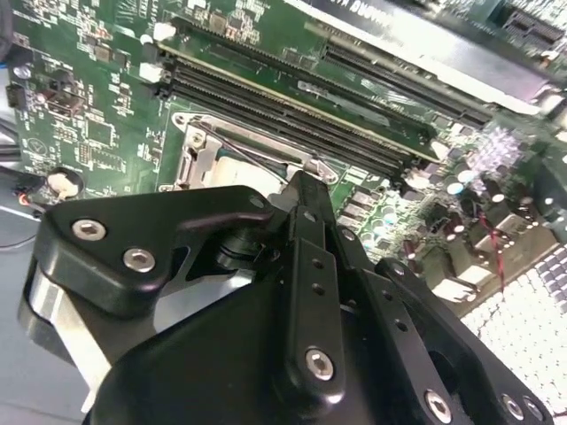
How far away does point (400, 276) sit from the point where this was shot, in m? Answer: 0.113m
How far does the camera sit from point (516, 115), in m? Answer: 0.110m
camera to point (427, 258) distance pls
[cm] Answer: 24.9cm
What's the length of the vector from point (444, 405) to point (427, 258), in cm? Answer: 19.8cm
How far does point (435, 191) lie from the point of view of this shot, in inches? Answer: 8.5in
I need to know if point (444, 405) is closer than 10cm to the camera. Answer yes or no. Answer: yes
